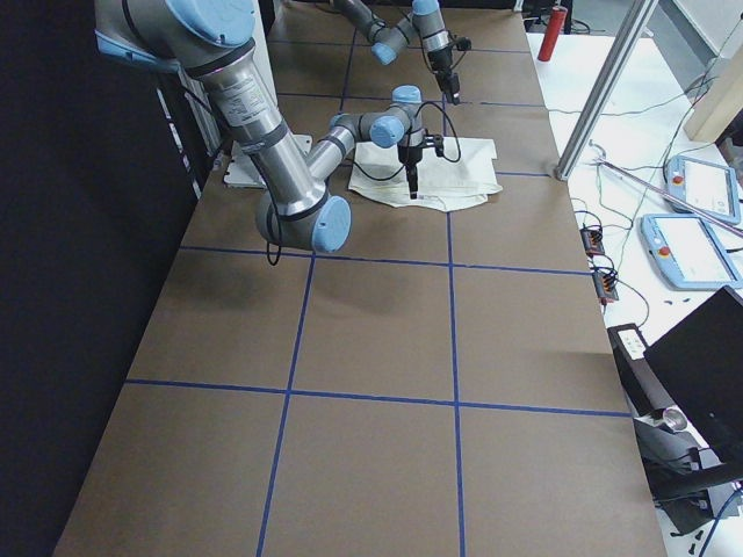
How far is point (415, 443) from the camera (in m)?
0.951
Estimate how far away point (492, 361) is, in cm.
106.2
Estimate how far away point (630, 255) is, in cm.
138.4
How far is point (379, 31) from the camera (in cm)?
141.1
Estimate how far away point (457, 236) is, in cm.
130.1
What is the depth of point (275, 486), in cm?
90.4
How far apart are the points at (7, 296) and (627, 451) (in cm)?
125.3
